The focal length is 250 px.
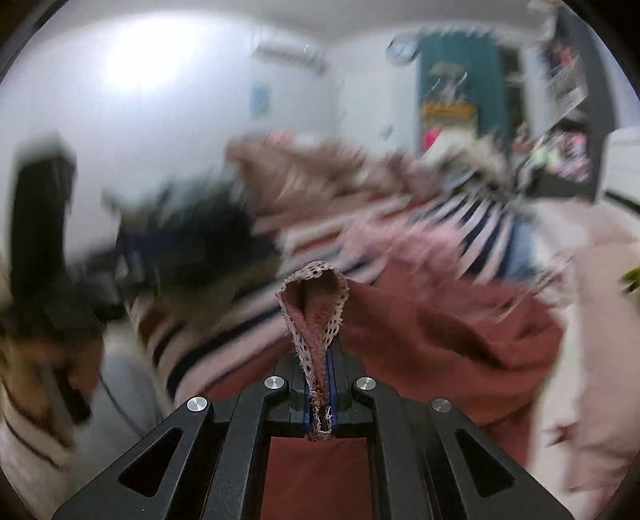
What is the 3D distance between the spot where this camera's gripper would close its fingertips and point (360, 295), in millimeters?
210

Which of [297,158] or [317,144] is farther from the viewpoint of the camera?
[317,144]

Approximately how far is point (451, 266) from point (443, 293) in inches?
4.56

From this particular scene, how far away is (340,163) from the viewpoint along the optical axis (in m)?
0.98

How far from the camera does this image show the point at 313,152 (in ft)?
2.85

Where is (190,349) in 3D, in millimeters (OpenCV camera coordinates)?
(-175, 109, 304)

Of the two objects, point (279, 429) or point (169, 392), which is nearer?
point (279, 429)

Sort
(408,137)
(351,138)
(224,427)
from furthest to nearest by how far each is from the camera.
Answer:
(351,138) → (408,137) → (224,427)

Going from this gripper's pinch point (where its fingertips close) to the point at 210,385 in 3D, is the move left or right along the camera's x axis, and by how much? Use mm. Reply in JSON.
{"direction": "left", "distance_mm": 125}

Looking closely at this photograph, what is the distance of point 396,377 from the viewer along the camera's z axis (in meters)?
0.24

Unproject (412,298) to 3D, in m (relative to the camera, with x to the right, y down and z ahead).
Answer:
(0.155, 0.042, 0.366)

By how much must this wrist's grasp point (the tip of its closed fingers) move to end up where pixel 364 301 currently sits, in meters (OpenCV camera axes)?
(0.067, 0.002, 0.194)

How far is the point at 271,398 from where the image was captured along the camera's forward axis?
7.8cm

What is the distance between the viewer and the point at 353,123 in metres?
3.07

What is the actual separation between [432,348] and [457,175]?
1.72 meters

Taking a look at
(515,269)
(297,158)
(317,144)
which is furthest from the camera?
(317,144)

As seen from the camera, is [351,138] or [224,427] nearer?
[224,427]

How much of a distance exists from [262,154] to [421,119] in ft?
8.33

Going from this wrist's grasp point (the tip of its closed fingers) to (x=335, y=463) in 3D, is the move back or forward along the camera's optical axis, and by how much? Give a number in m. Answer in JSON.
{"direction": "forward", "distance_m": 0.033}

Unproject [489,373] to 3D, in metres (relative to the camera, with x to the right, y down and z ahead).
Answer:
(0.205, 0.118, 0.215)

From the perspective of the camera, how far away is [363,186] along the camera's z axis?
1.05 m

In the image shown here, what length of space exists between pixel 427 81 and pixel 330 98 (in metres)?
1.52

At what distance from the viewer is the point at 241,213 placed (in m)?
0.40

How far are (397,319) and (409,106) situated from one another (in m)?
3.23

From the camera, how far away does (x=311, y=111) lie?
9.288 ft

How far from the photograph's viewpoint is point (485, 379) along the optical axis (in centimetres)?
20.9

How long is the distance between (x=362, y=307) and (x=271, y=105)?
2.95 meters
